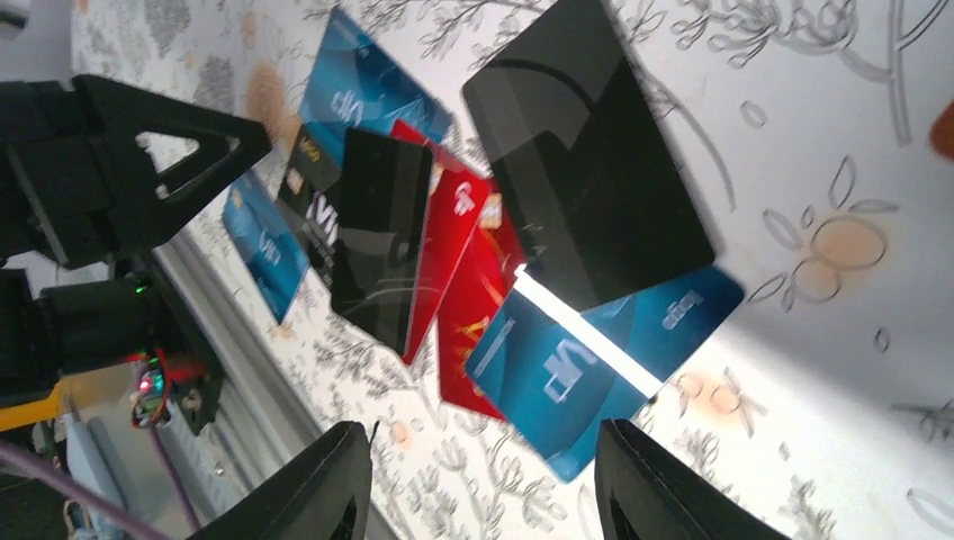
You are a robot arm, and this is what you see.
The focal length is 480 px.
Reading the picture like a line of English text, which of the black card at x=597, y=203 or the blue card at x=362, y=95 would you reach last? the black card
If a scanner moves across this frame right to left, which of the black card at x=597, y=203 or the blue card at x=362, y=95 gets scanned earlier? the black card
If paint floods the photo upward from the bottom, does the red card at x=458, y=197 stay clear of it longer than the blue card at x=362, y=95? no
